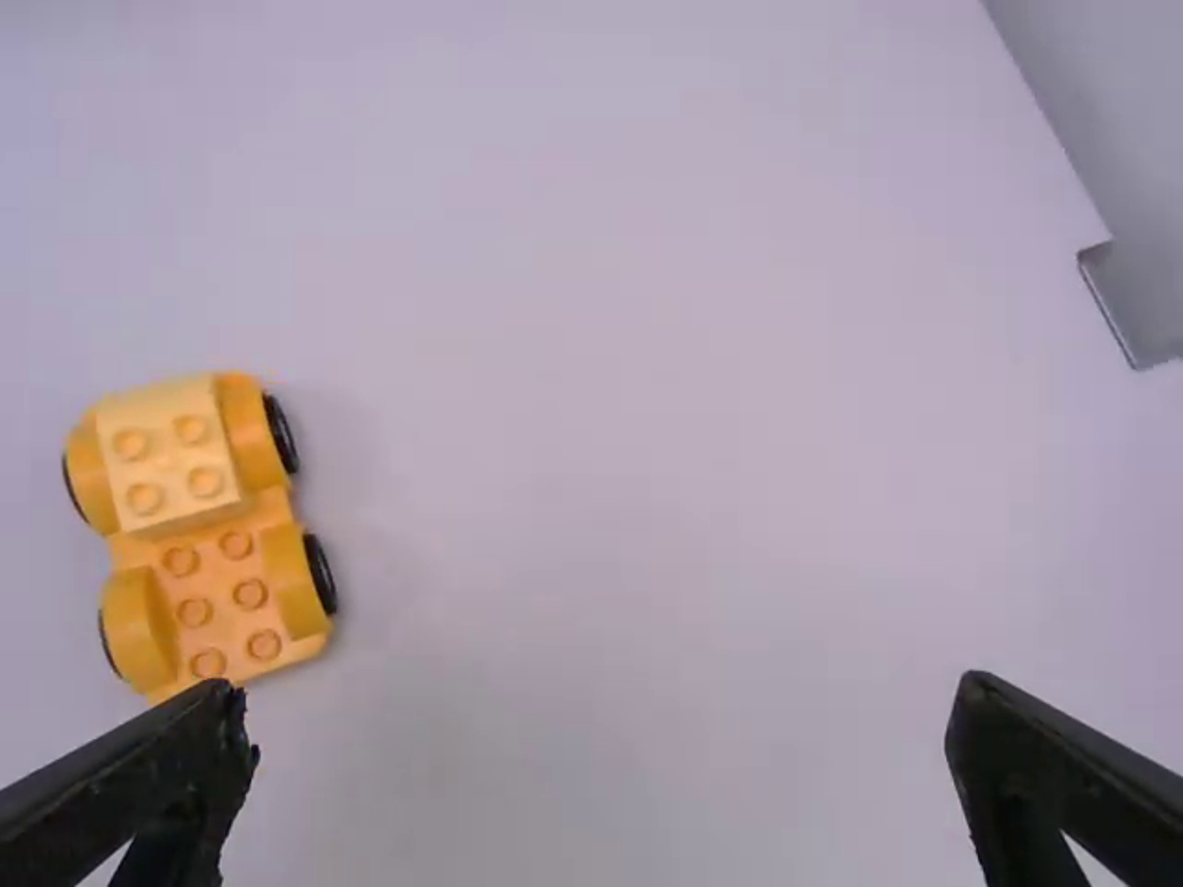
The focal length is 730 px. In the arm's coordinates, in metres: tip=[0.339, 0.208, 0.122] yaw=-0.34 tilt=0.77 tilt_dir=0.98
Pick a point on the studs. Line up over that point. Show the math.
Studs: pixel (191, 427)
Going straight down, the gripper lands at: (495, 688)
Error right in the image: about -0.092 m
Error up in the image: about 0.072 m
Image right, in the arm's axes = (cos(yaw), sin(yaw)) = (cos(-0.34), sin(-0.34)) = (0.943, -0.333)
Image up, in the arm's axes = (-sin(yaw), cos(yaw)) = (0.333, 0.943)
Move = error right * image right + error up * image up = -0.092 * (0.943, -0.333) + 0.072 * (0.333, 0.943) = (-0.063, 0.099) m
Target = tip + move = (0.339, 0.208) + (-0.063, 0.099) = (0.276, 0.307) m
Distance to move = sqrt((-0.063)^2 + 0.099^2) = 0.117 m
Lined up before the move (within 0.02 m)? 0.117 >= 0.02, so no
